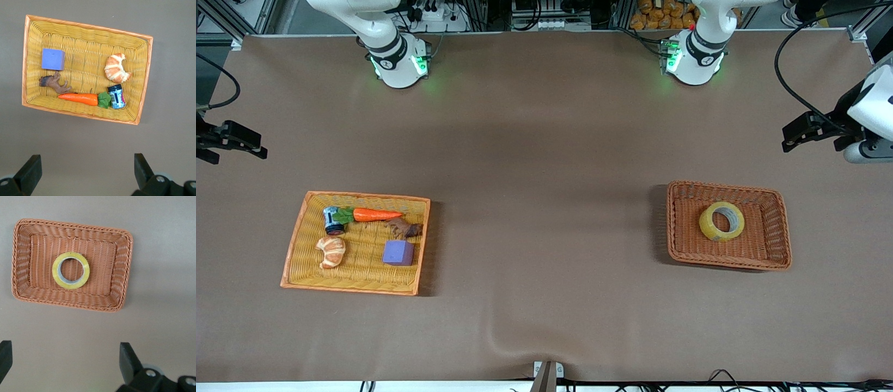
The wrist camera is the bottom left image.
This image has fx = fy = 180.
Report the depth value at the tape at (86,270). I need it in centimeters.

54.3

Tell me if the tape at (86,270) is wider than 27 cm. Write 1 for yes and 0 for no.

0

